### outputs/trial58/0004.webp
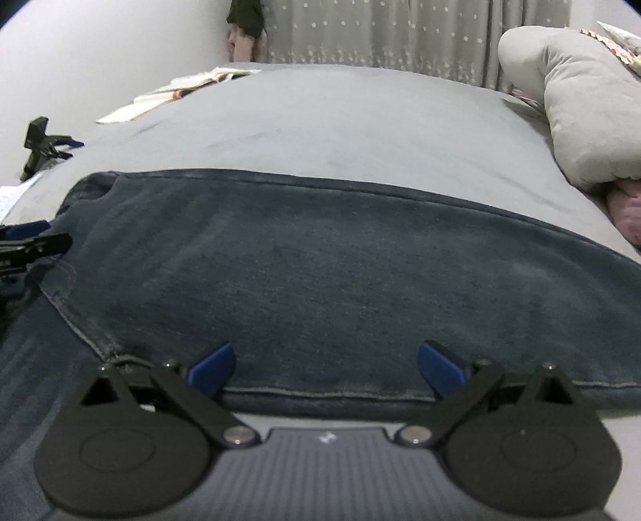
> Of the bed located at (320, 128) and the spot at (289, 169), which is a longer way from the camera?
bed located at (320, 128)
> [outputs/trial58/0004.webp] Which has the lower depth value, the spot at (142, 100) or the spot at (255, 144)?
spot at (255, 144)
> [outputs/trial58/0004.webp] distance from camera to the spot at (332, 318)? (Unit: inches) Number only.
6.3
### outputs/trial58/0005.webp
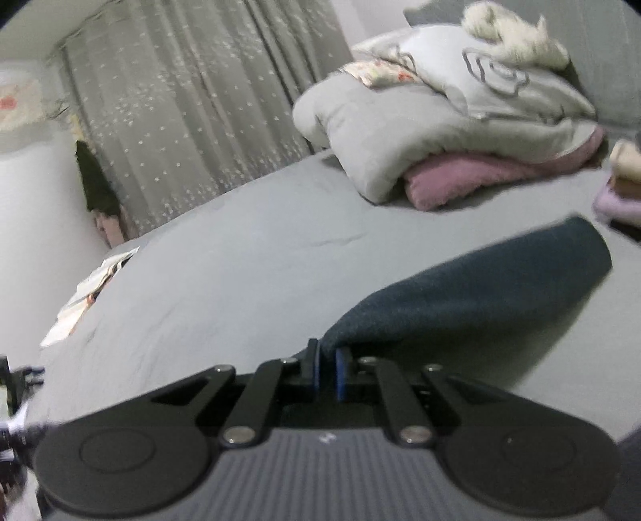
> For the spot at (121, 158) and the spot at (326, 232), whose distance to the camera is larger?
spot at (121, 158)
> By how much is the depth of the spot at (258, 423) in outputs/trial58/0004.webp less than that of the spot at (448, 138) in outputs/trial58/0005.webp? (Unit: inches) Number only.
11.6
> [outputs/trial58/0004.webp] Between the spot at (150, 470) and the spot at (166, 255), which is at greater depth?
spot at (166, 255)
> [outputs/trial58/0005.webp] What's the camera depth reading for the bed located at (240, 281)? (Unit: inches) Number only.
20.7
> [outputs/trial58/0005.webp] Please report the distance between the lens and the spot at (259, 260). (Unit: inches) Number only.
22.5
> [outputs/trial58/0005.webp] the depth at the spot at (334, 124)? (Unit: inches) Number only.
24.5
